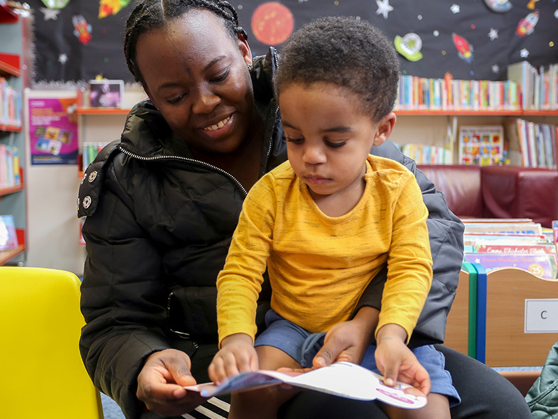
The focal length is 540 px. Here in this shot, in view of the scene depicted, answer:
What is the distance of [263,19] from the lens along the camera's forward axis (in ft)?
14.4

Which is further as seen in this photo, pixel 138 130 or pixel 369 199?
pixel 138 130

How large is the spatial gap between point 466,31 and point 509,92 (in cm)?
64

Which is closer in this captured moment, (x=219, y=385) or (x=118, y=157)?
(x=219, y=385)

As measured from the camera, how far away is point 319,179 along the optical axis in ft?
2.84

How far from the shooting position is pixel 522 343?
5.37 ft

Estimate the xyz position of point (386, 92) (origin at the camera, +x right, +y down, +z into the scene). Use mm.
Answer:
(178, -194, 890)

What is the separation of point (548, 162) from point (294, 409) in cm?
403

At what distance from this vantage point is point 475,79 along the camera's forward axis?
4.43 meters

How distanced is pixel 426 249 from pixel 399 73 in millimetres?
306

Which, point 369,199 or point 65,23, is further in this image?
point 65,23

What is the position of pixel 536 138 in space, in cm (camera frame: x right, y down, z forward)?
(203, -56, 424)

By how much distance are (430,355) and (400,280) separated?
0.17 m

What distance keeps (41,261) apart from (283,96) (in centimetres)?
425

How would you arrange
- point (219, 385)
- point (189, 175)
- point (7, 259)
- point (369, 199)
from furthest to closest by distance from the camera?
point (7, 259) > point (189, 175) > point (369, 199) > point (219, 385)

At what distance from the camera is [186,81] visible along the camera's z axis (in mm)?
1044

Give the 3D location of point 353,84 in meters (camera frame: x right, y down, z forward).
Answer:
(0.11, -0.19, 0.83)

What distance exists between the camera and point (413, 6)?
174 inches

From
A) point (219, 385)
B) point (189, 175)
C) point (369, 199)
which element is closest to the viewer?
point (219, 385)

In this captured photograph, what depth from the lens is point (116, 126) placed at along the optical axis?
176 inches

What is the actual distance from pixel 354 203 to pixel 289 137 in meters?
0.16

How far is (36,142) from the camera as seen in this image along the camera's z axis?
14.6 ft

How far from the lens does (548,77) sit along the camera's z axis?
4214 mm
